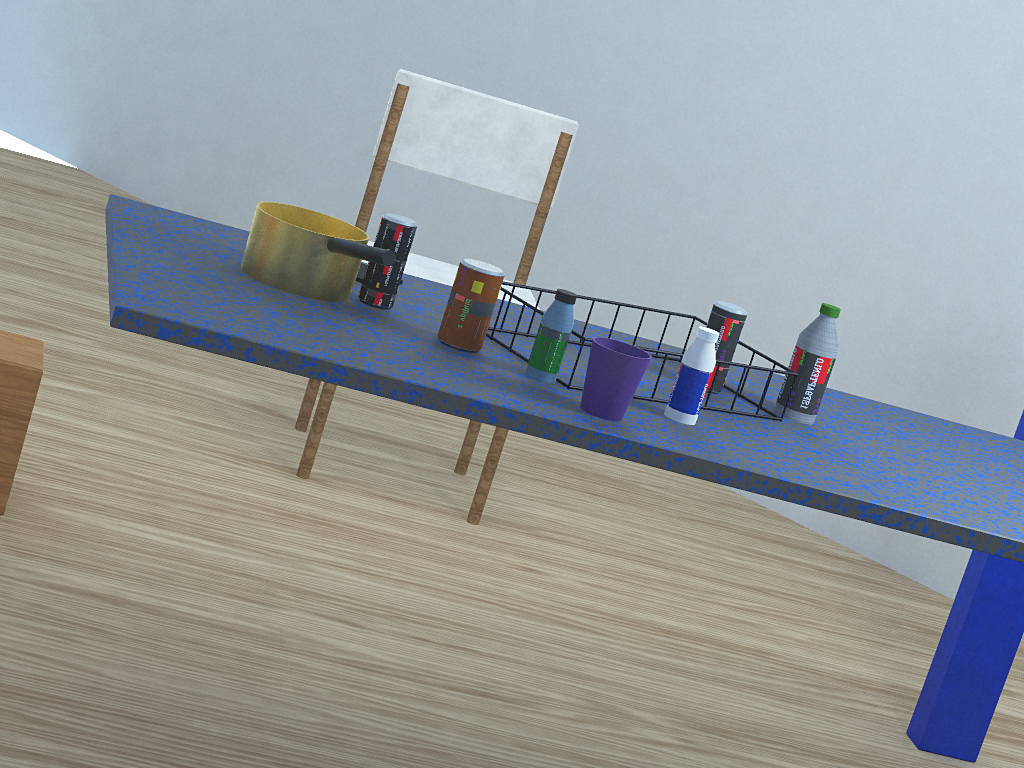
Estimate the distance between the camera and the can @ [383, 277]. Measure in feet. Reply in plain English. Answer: 12 ft or so.
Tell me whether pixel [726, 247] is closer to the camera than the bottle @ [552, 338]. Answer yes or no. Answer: no
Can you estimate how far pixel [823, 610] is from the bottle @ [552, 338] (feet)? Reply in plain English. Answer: About 8 ft.
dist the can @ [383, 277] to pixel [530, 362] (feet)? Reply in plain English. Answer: Roughly 1 ft in a straight line.
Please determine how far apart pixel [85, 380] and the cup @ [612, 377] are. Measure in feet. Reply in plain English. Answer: My estimate is 8 ft.
